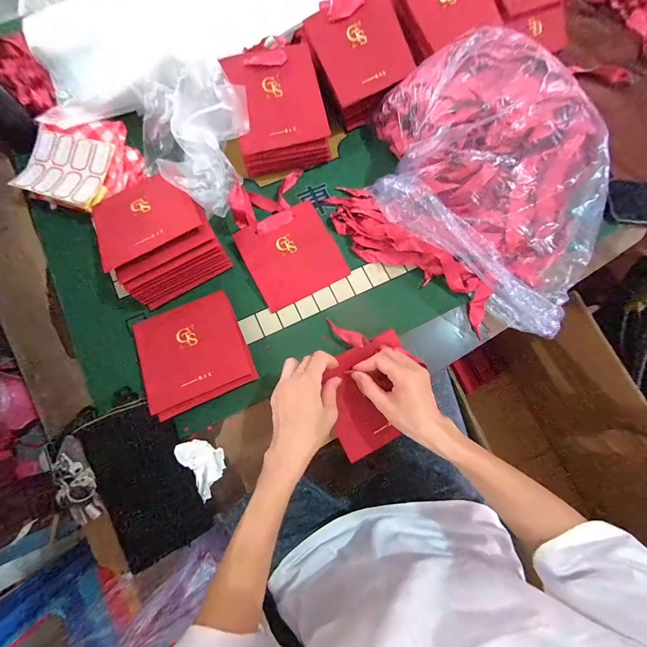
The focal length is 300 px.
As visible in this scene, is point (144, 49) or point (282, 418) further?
point (144, 49)

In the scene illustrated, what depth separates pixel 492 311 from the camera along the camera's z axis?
0.46 metres

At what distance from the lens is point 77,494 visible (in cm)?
38.9

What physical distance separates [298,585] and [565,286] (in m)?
0.57

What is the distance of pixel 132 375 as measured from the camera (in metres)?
0.44

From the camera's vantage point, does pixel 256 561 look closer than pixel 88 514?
Yes

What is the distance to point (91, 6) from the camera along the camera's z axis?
573 mm

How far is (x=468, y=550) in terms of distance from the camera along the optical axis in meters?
0.44

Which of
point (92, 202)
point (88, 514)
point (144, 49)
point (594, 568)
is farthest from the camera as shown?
point (144, 49)

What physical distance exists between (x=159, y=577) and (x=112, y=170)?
871mm

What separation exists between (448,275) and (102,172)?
1.824ft

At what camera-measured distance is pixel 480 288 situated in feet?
1.50

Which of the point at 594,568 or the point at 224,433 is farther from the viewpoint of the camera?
the point at 224,433

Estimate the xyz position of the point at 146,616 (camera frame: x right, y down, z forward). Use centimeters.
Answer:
(-32.0, 53.0, 54.2)

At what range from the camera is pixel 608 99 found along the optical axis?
0.60 metres

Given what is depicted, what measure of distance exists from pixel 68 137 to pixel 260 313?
421mm

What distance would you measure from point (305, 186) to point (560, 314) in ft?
1.42

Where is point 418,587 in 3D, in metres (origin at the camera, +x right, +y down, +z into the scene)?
(0.104, 0.289, 0.328)

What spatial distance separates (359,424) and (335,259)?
0.25 metres

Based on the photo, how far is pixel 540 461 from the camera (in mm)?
720

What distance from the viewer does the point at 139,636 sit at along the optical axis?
0.52m

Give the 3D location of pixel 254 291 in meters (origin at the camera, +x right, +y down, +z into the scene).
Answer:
(-0.107, -0.050, 0.470)

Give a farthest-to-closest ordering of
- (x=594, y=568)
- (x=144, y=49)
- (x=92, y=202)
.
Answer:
(x=144, y=49)
(x=92, y=202)
(x=594, y=568)
